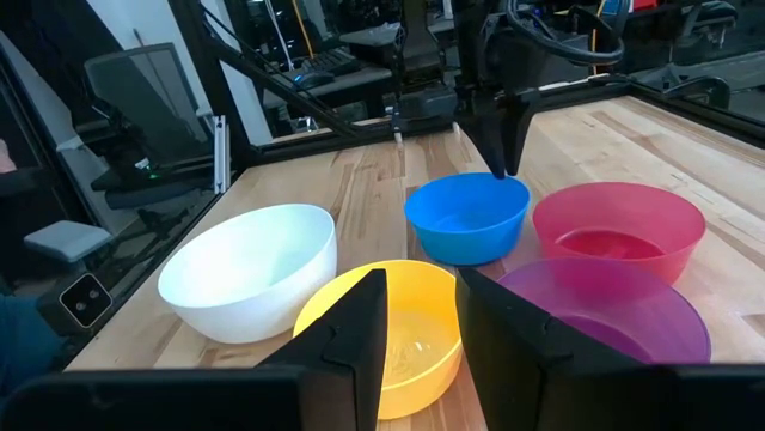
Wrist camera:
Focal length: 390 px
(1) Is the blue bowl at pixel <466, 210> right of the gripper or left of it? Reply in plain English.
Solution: Compared with the jaws, the blue bowl at pixel <466, 210> is off to the right.
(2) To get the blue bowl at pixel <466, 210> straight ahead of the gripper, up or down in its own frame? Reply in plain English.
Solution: For pointing at the blue bowl at pixel <466, 210>, the required vertical shift in the gripper's frame is down.
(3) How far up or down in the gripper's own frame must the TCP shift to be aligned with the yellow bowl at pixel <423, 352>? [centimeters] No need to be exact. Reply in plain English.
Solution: The TCP, moving up or down in the gripper's own frame to center on the yellow bowl at pixel <423, 352>, needs to go 13cm down.
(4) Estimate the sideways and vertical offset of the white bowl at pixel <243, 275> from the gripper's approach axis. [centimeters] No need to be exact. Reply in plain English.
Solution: Aligning the claw with the white bowl at pixel <243, 275> in the tool frame takes 16cm to the left and 14cm down.
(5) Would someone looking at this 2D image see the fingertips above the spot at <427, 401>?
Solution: Yes.
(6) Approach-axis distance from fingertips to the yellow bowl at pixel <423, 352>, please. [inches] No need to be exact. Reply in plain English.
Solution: The forward offset of the yellow bowl at pixel <423, 352> from the gripper's fingertips along the gripper's pointing direction is 5in.
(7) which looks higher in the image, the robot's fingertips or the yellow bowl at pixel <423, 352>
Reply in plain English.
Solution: The robot's fingertips are higher in the image.
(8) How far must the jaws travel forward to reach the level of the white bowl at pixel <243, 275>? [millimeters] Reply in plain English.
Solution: Ignoring sideways offset, the white bowl at pixel <243, 275> is ahead of the fingertips along the approach axis by 254mm.
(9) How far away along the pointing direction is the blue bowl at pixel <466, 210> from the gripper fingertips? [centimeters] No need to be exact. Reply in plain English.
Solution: The approach depth from the fingertips to the blue bowl at pixel <466, 210> is about 31cm.
